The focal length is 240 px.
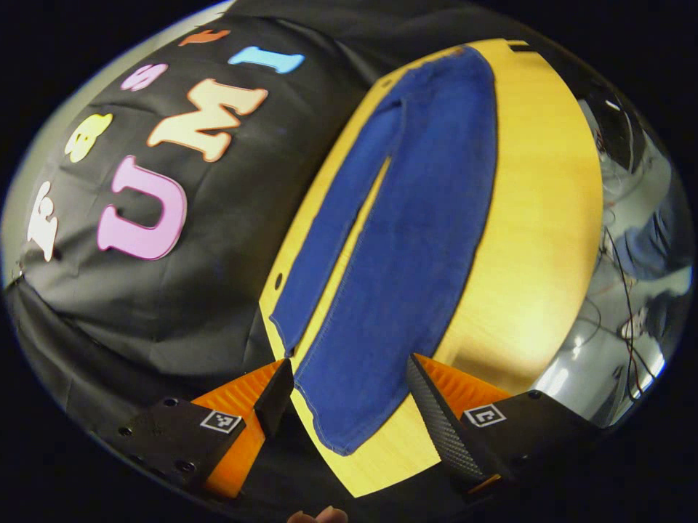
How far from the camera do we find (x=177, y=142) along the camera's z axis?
47.7 cm

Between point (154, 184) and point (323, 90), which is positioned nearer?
point (154, 184)

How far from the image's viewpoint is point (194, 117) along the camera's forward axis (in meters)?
0.478

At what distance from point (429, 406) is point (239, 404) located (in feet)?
0.309

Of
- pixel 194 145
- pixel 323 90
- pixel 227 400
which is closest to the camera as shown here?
pixel 227 400

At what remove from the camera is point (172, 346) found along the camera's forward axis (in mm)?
600

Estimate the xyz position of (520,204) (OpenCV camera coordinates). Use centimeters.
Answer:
(14.8, -5.6, 15.5)

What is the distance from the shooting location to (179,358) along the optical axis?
2.004ft

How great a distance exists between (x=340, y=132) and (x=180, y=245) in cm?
71.1

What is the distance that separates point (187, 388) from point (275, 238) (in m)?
0.700

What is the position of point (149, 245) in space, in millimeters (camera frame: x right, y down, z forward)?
(-611, -61, 518)

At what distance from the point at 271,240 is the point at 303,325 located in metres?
0.424

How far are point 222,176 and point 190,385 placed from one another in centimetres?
82.2

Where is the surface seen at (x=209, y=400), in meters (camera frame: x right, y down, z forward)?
(-0.068, 0.077, 0.079)

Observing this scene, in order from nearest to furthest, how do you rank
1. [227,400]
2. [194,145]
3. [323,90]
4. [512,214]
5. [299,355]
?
[227,400] < [512,214] < [299,355] < [194,145] < [323,90]

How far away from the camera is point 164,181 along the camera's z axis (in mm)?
491

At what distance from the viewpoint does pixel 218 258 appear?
66.2 centimetres

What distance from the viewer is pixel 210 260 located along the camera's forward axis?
64.9 centimetres

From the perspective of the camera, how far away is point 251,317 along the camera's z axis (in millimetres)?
779

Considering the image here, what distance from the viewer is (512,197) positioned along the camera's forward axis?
162 millimetres

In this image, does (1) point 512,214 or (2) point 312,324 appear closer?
(1) point 512,214

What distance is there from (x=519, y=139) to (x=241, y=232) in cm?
73.6

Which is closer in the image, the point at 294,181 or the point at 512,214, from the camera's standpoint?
the point at 512,214
